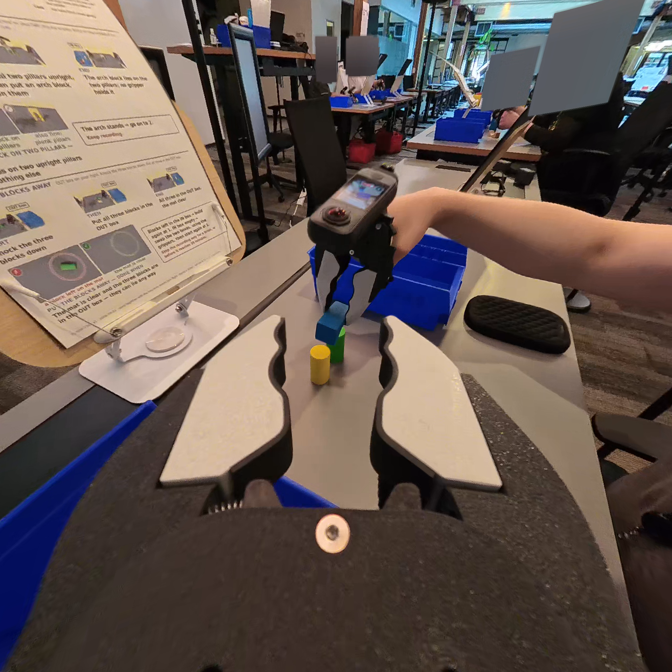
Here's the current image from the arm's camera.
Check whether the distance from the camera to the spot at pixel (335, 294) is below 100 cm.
yes
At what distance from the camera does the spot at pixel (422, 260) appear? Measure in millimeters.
Roughly 670 mm.
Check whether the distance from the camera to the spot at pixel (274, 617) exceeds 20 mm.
yes
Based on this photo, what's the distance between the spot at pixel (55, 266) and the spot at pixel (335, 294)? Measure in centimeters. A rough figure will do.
About 42 cm.
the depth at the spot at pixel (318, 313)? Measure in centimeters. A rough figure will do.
Depth: 58 cm.
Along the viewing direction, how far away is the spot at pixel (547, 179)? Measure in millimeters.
The depth is 1753 mm.
